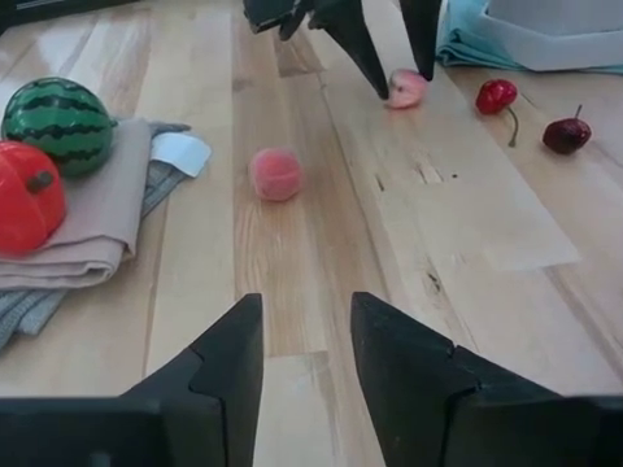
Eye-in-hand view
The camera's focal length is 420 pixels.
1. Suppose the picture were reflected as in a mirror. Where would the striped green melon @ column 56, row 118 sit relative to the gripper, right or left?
right
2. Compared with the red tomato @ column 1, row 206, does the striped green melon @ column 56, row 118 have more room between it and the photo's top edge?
no
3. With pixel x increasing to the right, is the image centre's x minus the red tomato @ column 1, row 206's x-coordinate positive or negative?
positive
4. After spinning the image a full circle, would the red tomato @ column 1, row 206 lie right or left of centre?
left
